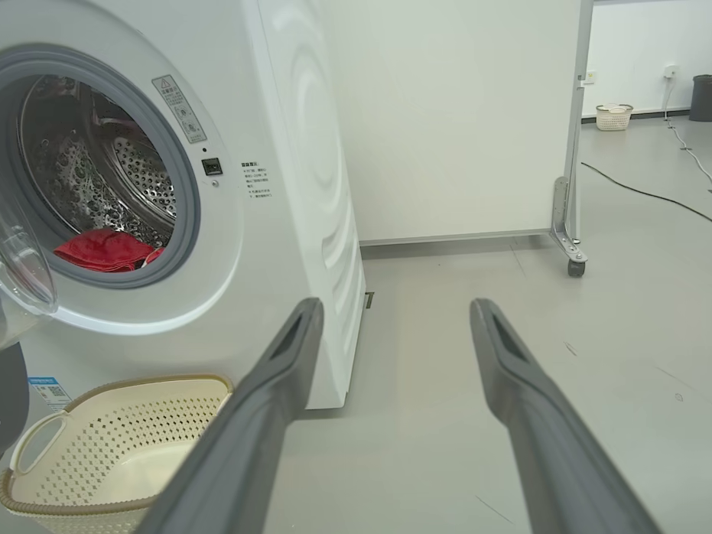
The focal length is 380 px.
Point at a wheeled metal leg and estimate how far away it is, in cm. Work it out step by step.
Pixel: (560, 207)
Endpoints: (555, 187), (576, 276)
Size in pixels = √((576 - 555)² + (276 - 187)²) = 91 px
Actual size ≈ 25.7 cm
Distance from the camera = focal length · actual size / size in pixels = 380 · 25.7 / 91 = 107.3 cm
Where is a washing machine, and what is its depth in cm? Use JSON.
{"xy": [145, 112], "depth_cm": 43.0}
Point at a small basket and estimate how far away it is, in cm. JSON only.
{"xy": [87, 488], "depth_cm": 57.7}
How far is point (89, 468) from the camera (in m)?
0.590
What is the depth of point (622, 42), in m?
2.388
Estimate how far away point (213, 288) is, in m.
0.558
